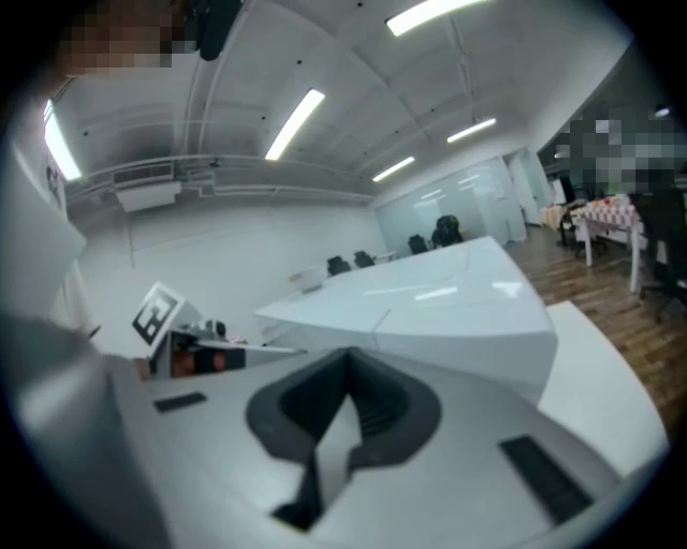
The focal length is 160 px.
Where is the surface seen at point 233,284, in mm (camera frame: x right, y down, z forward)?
(-2011, 255, 2493)

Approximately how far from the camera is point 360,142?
11.710 ft

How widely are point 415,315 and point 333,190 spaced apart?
15.318 ft

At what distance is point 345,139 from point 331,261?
3.013 m

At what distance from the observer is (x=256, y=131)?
208.7cm

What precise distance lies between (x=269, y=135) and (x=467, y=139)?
5031 millimetres

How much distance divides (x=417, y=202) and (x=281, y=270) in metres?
4.421

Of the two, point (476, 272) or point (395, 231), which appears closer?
point (476, 272)

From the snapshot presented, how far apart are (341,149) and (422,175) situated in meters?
2.568

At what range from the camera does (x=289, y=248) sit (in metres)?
3.374

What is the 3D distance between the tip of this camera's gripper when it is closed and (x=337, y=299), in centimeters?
10.9

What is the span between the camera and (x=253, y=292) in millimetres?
2717

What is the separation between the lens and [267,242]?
3063mm

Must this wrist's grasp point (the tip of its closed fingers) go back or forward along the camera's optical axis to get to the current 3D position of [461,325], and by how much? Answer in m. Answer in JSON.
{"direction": "back", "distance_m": 0.037}

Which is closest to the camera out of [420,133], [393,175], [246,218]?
[246,218]

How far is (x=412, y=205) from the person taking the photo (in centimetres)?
479.2

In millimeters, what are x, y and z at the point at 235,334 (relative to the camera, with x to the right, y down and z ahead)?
(-1013, 577, 1233)

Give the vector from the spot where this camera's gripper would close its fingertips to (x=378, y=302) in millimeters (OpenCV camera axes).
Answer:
(36, -22, 43)

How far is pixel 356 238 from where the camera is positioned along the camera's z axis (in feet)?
16.219

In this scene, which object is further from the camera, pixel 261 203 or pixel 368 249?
pixel 368 249

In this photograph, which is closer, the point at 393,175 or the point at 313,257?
the point at 313,257

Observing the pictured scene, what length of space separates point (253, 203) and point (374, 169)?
395.5cm

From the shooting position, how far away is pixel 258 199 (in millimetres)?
3034

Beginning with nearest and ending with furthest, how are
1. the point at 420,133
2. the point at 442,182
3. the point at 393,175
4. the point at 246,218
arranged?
1. the point at 246,218
2. the point at 420,133
3. the point at 442,182
4. the point at 393,175

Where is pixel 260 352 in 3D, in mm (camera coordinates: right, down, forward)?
(-77, 72, 123)

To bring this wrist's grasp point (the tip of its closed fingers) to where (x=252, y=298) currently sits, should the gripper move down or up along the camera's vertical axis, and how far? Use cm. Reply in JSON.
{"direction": "down", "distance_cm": 46.6}

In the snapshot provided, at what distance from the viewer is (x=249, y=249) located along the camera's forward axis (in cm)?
279.2
